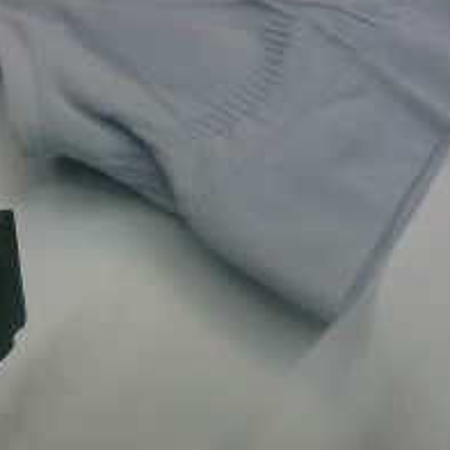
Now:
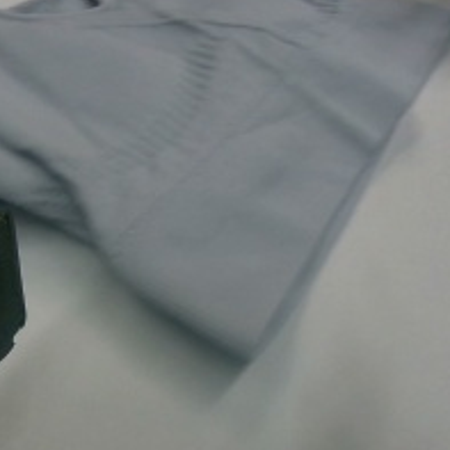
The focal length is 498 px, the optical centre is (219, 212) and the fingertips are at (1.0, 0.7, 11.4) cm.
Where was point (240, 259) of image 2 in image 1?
[318, 227]
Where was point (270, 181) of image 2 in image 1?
[346, 155]
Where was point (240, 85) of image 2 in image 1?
[315, 62]
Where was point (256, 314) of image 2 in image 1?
[338, 279]
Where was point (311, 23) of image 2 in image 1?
[381, 7]
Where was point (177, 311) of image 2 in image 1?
[259, 272]
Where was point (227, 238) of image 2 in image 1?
[305, 207]
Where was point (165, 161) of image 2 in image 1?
[243, 131]
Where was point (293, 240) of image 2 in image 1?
[369, 214]
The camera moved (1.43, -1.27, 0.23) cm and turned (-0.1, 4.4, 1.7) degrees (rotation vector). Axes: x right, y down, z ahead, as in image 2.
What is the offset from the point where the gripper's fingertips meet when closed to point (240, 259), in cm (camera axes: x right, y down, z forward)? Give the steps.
Same point in image 1: (318, 227)
Lens distortion: small
Without the rotation = (318, 227) rotated by (0.1, -4.4, -1.7) degrees = (279, 224)
Shift in x = 279 - 240 = 39 px
Pixels from centre = 279 - 219 = 60 px
Depth = (focal length · move right - pixels from centre · move ahead) / shift = (498 · 1.43 - 60 · 0.23) / 39 = (712.14 - 13.8) / 39 = 698.34 / 39 = 17.9 cm
Right of the camera = (x - centre x) · depth / focal length = (240 - 219) · 17.9 / 498 = 0.8 cm
Down from the camera = (y - centre y) · depth / focal length = (259 - 212) · 17.9 / 498 = 1.7 cm
From the fingertips = (right, down, depth) - fingertips = (0.8, 1.7, 17.9) - (1.0, 0.7, 11.4) = (-0.2, 1.0, 6.5) cm
Is that point where the fingertips would close? no
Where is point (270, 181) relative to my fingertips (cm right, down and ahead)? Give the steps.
Same point in image 1: (346, 155)
Lens distortion: small
Without the rotation = (346, 155) rotated by (0.1, -4.4, -1.7) degrees = (304, 152)
Shift in x = 304 - 270 = 34 px
Pixels from centre = 304 - 219 = 85 px
Depth = (focal length · move right - pixels from centre · move ahead) / shift = (498 · 1.43 - 85 · 0.23) / 34 = (712.14 - 19.55) / 34 = 692.59 / 34 = 20.4 cm
Right of the camera = (x - centre x) · depth / focal length = (270 - 219) · 20.4 / 498 = 2.1 cm
Down from the camera = (y - centre y) · depth / focal length = (181 - 212) · 20.4 / 498 = -1.3 cm
From the fingertips = (right, down, depth) - fingertips = (2.1, -1.3, 20.4) - (1.0, 0.7, 11.4) = (1.1, -2.0, 9.0) cm
Is that point where the fingertips would close? no
